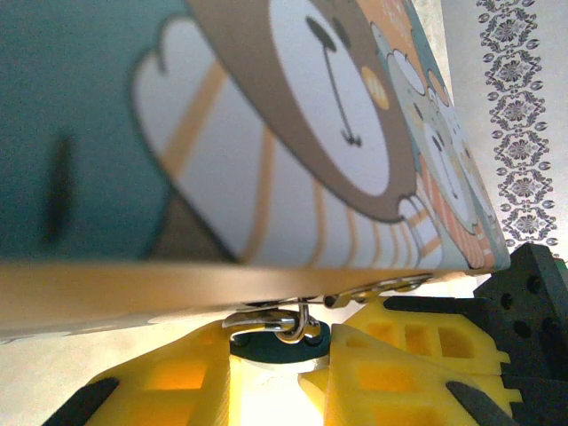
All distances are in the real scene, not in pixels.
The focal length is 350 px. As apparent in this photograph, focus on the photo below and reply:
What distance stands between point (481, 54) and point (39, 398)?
0.66 meters

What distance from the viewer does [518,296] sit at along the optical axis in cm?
13.2

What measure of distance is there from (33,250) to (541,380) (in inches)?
5.26

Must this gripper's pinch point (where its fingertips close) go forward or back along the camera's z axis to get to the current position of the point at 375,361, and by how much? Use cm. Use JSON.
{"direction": "back", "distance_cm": 2.2}

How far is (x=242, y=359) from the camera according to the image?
0.271 feet

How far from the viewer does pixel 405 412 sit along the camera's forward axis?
0.06 m

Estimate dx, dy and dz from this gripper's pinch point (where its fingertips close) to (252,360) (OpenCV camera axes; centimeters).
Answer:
(-0.7, 0.0, -1.1)

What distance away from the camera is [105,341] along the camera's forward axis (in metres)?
0.11

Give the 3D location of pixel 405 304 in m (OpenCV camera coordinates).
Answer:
(0.046, 0.032, 0.127)

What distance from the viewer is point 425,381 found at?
0.06m

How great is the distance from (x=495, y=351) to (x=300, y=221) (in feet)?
0.33

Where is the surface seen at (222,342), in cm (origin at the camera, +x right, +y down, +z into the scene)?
(-1.3, 2.9, 8.0)

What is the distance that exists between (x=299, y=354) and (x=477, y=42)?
630 mm

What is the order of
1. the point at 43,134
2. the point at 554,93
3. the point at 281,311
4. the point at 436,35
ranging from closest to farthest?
1. the point at 43,134
2. the point at 281,311
3. the point at 436,35
4. the point at 554,93

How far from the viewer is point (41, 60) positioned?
3.4 cm

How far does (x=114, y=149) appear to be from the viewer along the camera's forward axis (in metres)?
0.04

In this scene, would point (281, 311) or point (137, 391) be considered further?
point (281, 311)

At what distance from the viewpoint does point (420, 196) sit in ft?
0.27

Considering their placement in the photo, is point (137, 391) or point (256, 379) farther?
point (256, 379)

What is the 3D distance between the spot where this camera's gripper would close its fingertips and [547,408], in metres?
0.08

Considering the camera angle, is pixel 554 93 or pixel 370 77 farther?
pixel 554 93

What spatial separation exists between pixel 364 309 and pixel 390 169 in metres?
0.07

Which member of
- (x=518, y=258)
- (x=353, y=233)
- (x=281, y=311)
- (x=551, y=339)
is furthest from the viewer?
(x=518, y=258)

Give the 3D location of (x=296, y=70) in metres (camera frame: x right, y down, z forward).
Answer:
(0.003, -0.025, 0.060)

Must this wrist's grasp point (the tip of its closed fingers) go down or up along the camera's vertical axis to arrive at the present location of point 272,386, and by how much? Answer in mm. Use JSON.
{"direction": "down", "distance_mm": 50}

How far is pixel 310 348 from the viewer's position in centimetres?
8.3
